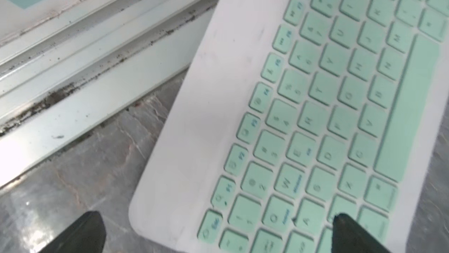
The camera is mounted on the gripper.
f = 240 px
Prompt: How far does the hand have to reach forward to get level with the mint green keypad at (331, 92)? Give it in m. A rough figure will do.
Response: 0.06 m along the approach axis.

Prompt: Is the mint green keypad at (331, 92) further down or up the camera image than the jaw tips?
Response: In the camera image, the mint green keypad at (331, 92) appears further up.

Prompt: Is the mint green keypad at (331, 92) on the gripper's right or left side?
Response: Right, that's it.

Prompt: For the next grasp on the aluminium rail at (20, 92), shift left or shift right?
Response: left

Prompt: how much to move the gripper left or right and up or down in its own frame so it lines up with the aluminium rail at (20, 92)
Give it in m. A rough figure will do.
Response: To line the gripper up with the aluminium rail at (20, 92) in its own frame, it should move 0.11 m left and 0.03 m up.

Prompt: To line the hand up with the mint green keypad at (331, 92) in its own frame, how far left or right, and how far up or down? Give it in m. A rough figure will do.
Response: The gripper should go 0.07 m right and 0.03 m up.

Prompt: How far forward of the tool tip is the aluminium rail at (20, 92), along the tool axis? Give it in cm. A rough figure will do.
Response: About 6 cm, forward only.

